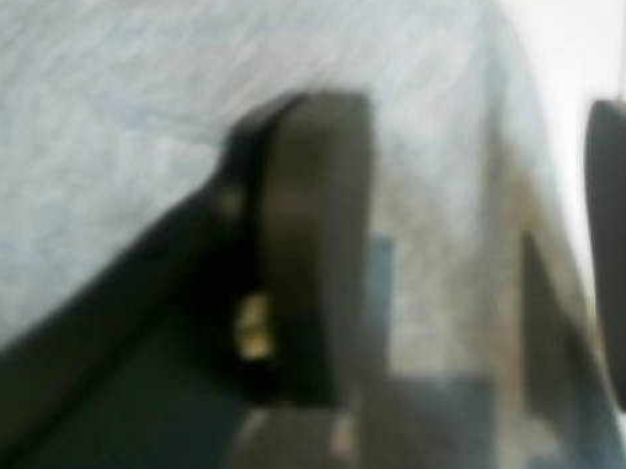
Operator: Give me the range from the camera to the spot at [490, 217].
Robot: ~21.0 cm.
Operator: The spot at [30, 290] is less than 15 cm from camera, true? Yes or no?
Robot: No.
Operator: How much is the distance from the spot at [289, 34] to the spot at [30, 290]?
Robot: ~10.5 cm.
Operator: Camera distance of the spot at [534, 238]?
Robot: ~20.7 cm.
